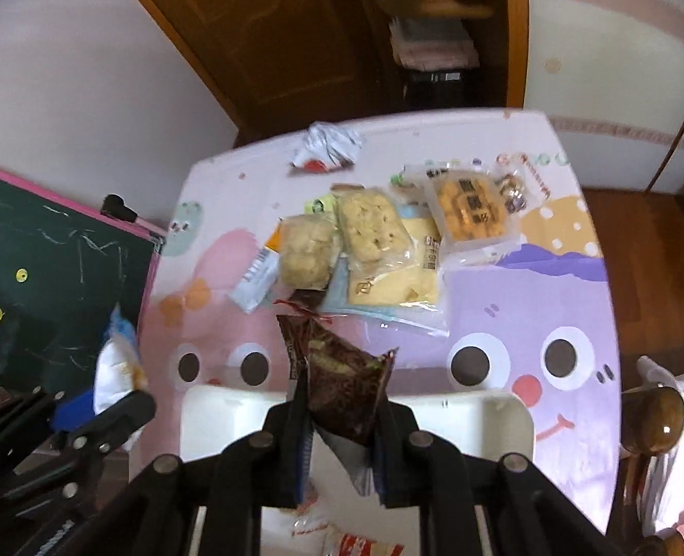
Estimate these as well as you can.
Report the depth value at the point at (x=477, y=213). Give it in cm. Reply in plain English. Somewhere near 30 centimeters.
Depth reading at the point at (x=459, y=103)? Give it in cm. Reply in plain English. Looks like 97 centimeters.
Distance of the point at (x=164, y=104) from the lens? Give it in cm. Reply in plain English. Its depth is about 104 centimeters.
